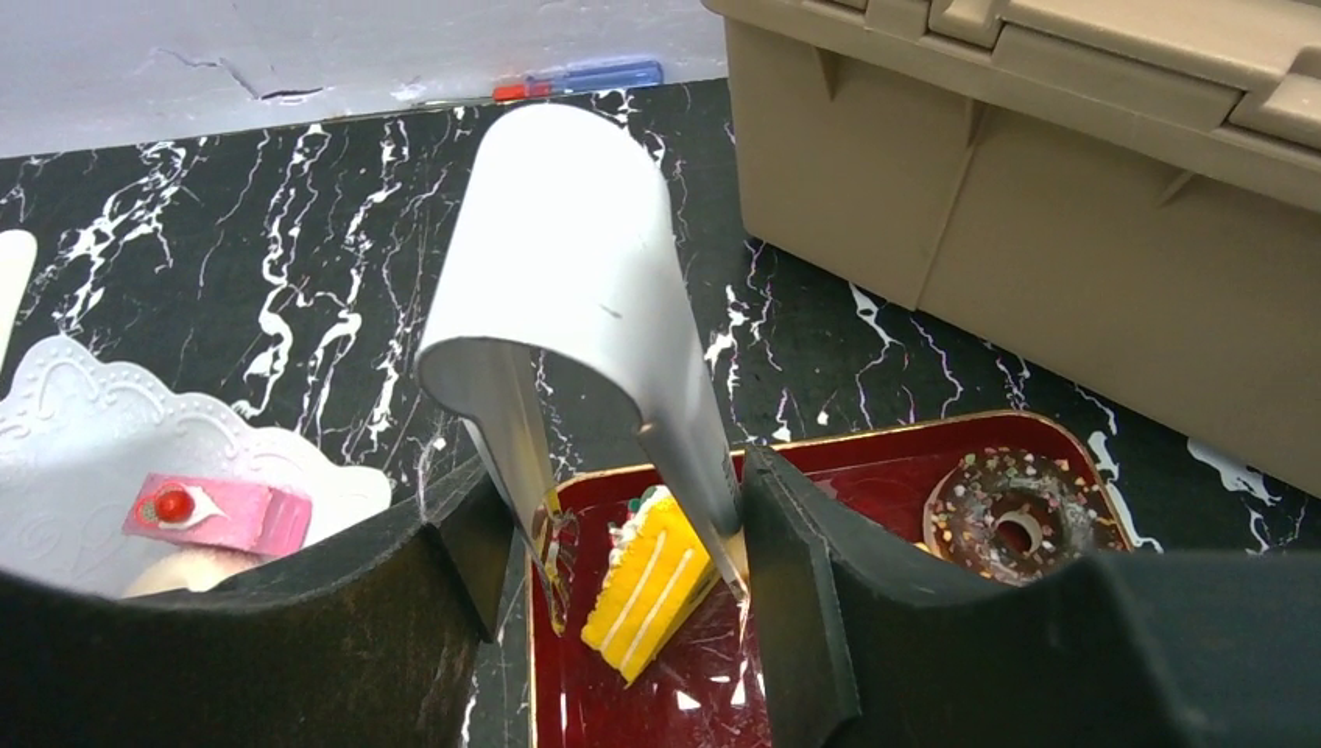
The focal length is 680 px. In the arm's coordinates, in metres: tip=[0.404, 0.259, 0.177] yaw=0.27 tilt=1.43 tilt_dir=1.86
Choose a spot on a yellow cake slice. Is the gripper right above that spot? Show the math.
Yellow cake slice: pixel (647, 585)
Where the gripper would land: (626, 460)
Error right in the picture ≈ -0.015 m (measured in the arm's xy plane; from this camera angle, the point appears right of the landing spot)
Error up in the picture ≈ 0.006 m (measured in the arm's xy plane; from this camera angle, the point appears below the landing spot)
Picture right, in the arm's axes = (cos(yaw), sin(yaw)) = (cos(0.27), sin(0.27)) = (0.964, 0.267)
Picture up, in the arm's axes = (-sin(yaw), cos(yaw)) = (-0.267, 0.964)
Move = error right · picture right + error up · picture up = -0.015 · (0.964, 0.267) + 0.006 · (-0.267, 0.964) = (-0.016, 0.002) m
Goal = tip + move = (0.404, 0.259) + (-0.016, 0.002) = (0.388, 0.261) m
Distance to move = √((-0.016)² + 0.002²) = 0.016 m
Lined up (within 0.02 m)? 0.016 < 0.02, so yes
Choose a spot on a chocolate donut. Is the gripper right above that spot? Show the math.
Chocolate donut: pixel (1014, 522)
Where the gripper would land: (626, 460)
Error right in the picture ≈ 0.129 m
Error up in the picture ≈ 0.025 m (measured in the arm's xy plane; from this camera angle, the point appears below the landing spot)
Picture right, in the arm's axes = (cos(yaw), sin(yaw)) = (cos(0.27), sin(0.27)) = (0.964, 0.267)
Picture up, in the arm's axes = (-sin(yaw), cos(yaw)) = (-0.267, 0.964)
Move = error right · picture right + error up · picture up = 0.129 · (0.964, 0.267) + 0.025 · (-0.267, 0.964) = (0.118, 0.059) m
Goal = tip + move = (0.404, 0.259) + (0.118, 0.059) = (0.522, 0.318) m
Distance to move = √(0.118² + 0.059²) = 0.132 m
Lined up (within 0.02 m)? 0.132 ≥ 0.02, so no
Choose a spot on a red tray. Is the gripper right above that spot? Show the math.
Red tray: pixel (722, 669)
Where the gripper would land: (626, 460)
Error right in the picture ≈ 0.011 m
Error up in the picture ≈ -0.021 m
Picture right, in the arm's axes = (cos(yaw), sin(yaw)) = (cos(0.27), sin(0.27)) = (0.964, 0.267)
Picture up, in the arm's axes = (-sin(yaw), cos(yaw)) = (-0.267, 0.964)
Move = error right · picture right + error up · picture up = 0.011 · (0.964, 0.267) + (-0.021) · (-0.267, 0.964) = (0.016, -0.017) m
Goal = tip + move = (0.404, 0.259) + (0.016, -0.017) = (0.420, 0.242) m
Distance to move = √(0.016² + (-0.017)²) = 0.023 m
Lined up (within 0.02 m)? 0.023 ≥ 0.02, so no
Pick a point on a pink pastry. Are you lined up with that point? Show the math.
Pink pastry: pixel (218, 511)
Where the gripper would land: (626, 460)
Error right in the picture ≈ -0.198 m
Error up in the picture ≈ 0.040 m (measured in the arm's xy plane; from this camera angle, the point appears below the landing spot)
Picture right, in the arm's axes = (cos(yaw), sin(yaw)) = (cos(0.27), sin(0.27)) = (0.964, 0.267)
Picture up, in the arm's axes = (-sin(yaw), cos(yaw)) = (-0.267, 0.964)
Move = error right · picture right + error up · picture up = -0.198 · (0.964, 0.267) + 0.040 · (-0.267, 0.964) = (-0.202, -0.014) m
Goal = tip + move = (0.404, 0.259) + (-0.202, -0.014) = (0.202, 0.245) m
Distance to move = √((-0.202)² + (-0.014)²) = 0.202 m
Lined up (within 0.02 m)? 0.202 ≥ 0.02, so no
